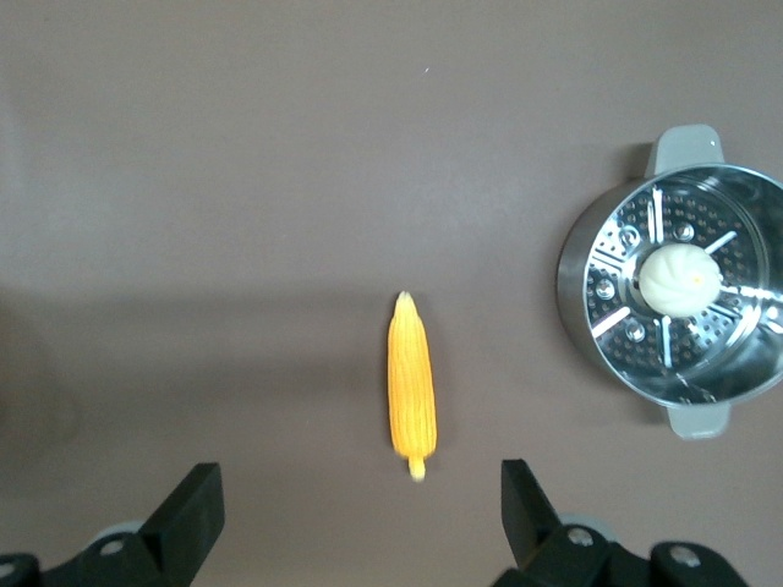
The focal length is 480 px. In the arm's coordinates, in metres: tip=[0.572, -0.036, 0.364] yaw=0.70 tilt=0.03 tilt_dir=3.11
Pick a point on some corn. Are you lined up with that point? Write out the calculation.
Corn: at (411, 396)
Where the gripper would land: (388, 316)
Gap right in the picture: about 0.023 m
Gap up in the picture: about -0.081 m
Picture right, in the arm's axes = (cos(yaw), sin(yaw)) = (cos(0.70), sin(0.70)) = (0.765, 0.644)
Picture up, in the arm's axes = (-sin(yaw), cos(yaw)) = (-0.644, 0.765)
Move = gap right * picture right + gap up * picture up = 0.023 * (0.765, 0.644) + (-0.081) * (-0.644, 0.765) = (0.070, -0.047) m
Goal = tip + move = (0.572, -0.036) + (0.070, -0.047) = (0.642, -0.083) m
Length of the move = sqrt(0.070^2 + (-0.047)^2) = 0.084 m
Lined up (within 0.02 m)? 0.084 >= 0.02, so no
